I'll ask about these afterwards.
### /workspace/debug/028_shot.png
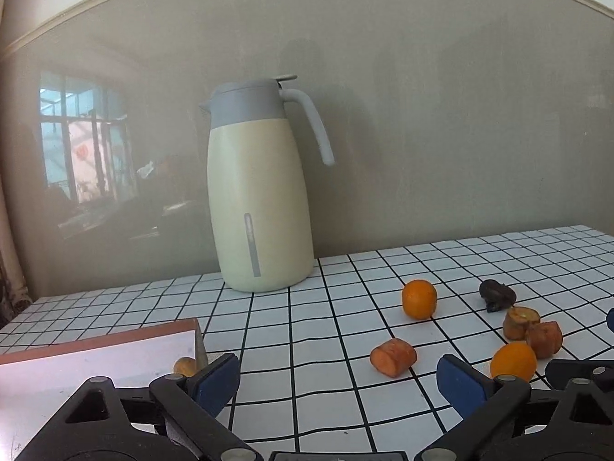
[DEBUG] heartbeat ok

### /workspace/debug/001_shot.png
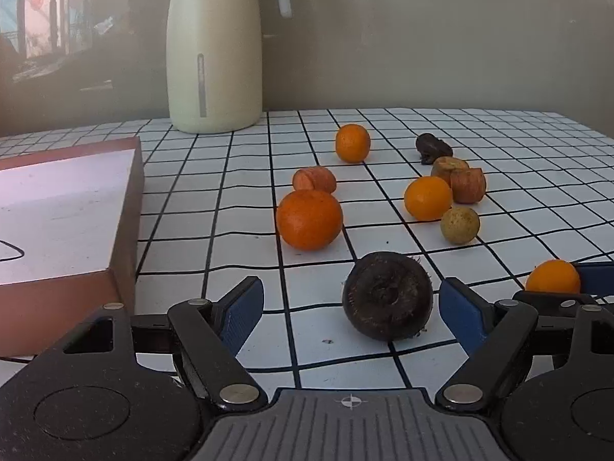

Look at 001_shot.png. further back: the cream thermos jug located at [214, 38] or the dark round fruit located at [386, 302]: the cream thermos jug
